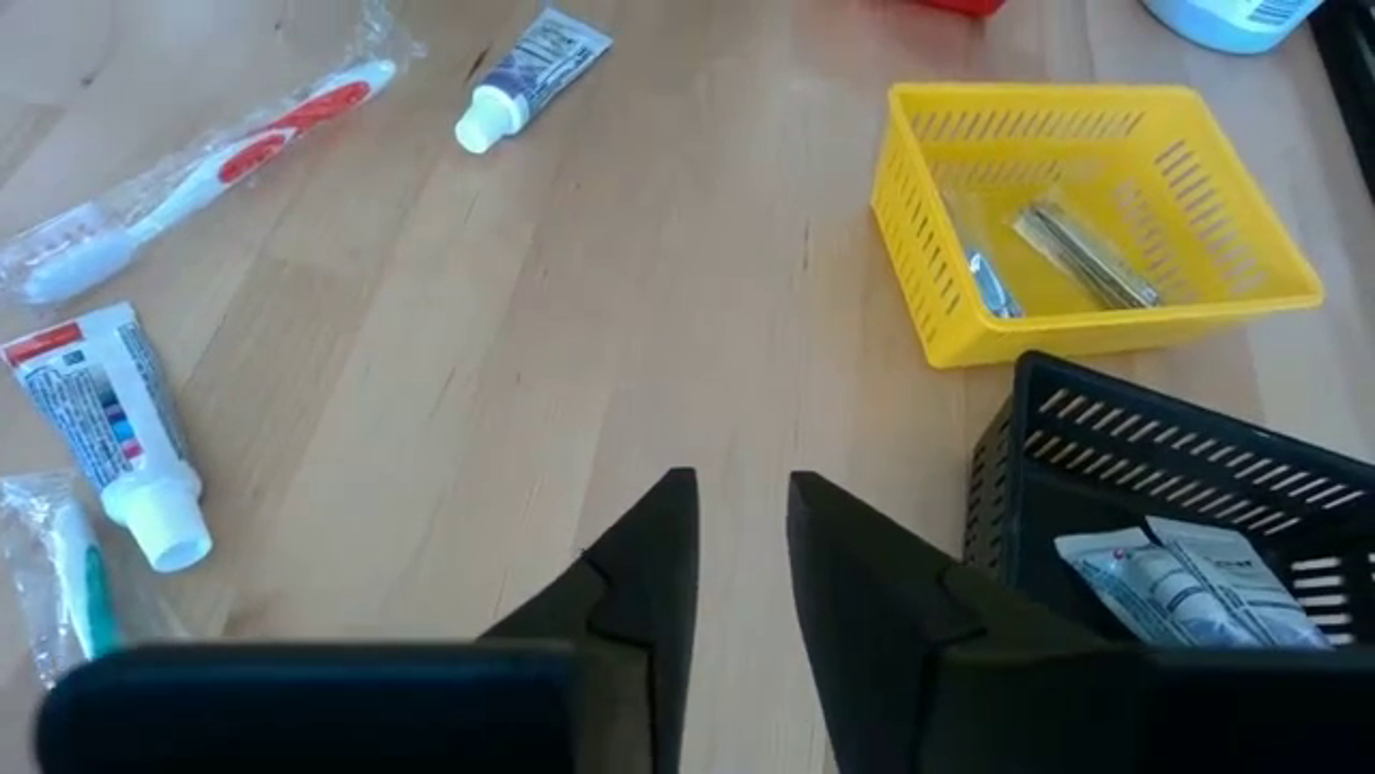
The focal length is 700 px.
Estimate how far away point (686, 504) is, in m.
0.09
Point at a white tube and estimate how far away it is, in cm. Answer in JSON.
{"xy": [82, 364], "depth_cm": 22.6}
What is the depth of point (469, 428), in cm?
24.5
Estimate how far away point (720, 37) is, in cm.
35.7
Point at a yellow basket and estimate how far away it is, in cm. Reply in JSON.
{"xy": [1120, 142], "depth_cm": 31.9}
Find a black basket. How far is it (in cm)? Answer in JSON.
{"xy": [1101, 454], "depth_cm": 26.1}
